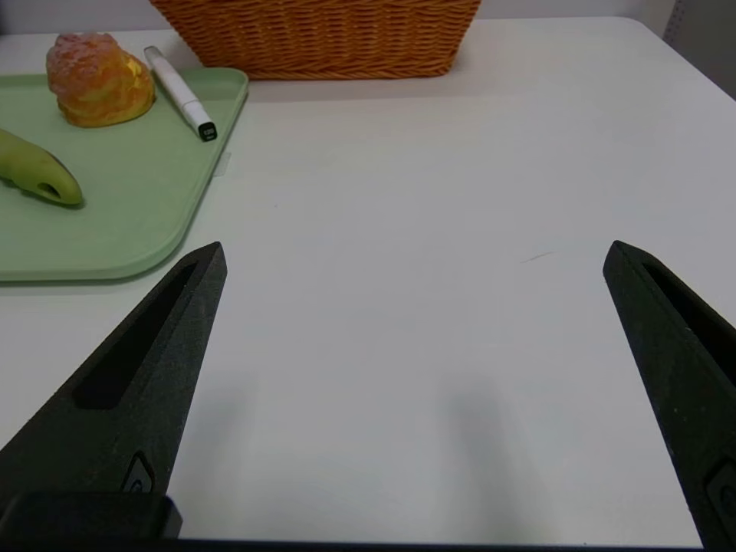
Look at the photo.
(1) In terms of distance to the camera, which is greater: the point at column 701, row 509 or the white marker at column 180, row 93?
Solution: white marker at column 180, row 93
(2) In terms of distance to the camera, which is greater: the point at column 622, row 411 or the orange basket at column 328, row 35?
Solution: orange basket at column 328, row 35
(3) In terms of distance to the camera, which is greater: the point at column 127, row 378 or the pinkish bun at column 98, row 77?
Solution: pinkish bun at column 98, row 77
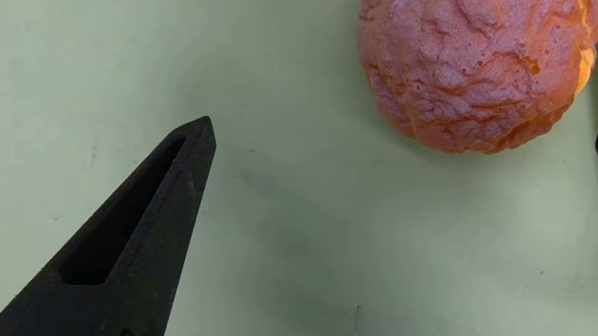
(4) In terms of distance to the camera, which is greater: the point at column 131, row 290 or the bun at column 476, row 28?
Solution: bun at column 476, row 28
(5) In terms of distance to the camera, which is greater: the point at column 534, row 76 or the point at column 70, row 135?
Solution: point at column 70, row 135
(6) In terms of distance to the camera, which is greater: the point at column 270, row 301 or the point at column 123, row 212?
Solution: point at column 270, row 301
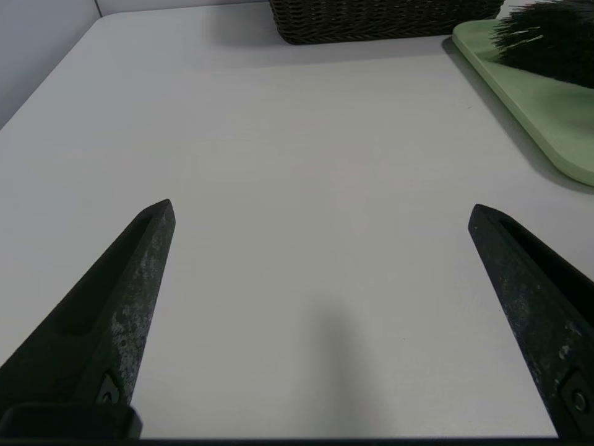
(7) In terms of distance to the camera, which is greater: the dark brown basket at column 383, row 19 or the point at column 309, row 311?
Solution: dark brown basket at column 383, row 19
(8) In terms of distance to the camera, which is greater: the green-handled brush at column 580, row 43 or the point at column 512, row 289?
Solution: green-handled brush at column 580, row 43
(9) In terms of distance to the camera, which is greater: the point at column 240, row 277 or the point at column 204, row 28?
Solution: point at column 204, row 28
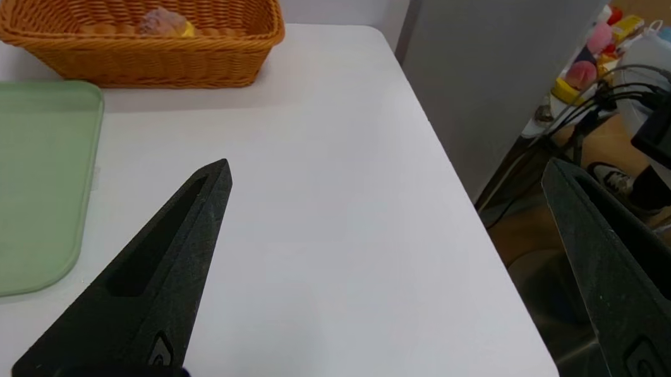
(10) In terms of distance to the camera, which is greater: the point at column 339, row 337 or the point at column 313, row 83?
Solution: point at column 313, row 83
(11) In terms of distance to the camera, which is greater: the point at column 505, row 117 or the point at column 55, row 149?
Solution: point at column 505, row 117
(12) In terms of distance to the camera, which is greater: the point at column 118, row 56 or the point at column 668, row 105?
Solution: point at column 668, row 105
